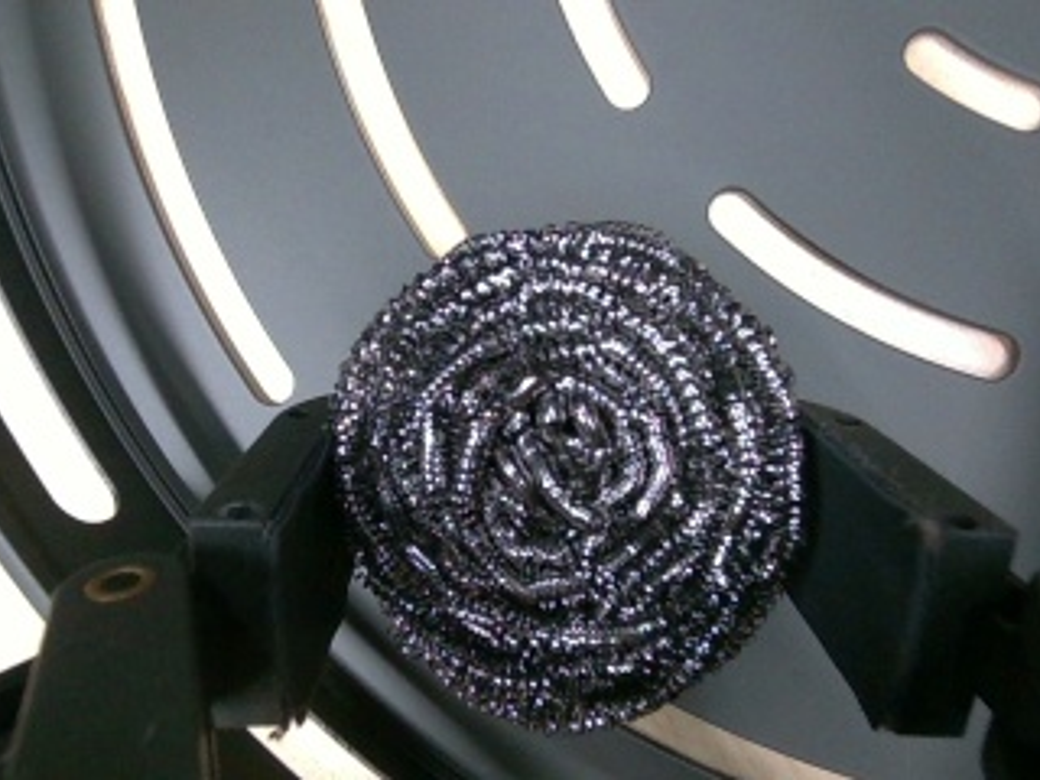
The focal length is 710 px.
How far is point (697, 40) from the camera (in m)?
0.121
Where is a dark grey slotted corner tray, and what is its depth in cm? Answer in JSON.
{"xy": [1012, 225], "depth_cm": 11.8}
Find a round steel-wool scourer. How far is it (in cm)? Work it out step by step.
Position in the image: (567, 430)
Edge pixels: (532, 233), (613, 724)
Span in the image = sqrt((613 - 532)^2 + (724 - 233)^2) = 498 px
Real span: about 5.0 cm
Depth = focal length * real span / span in the image = 710 * 5.0 / 498 = 7.1 cm
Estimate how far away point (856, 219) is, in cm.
12.0
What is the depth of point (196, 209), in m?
0.129
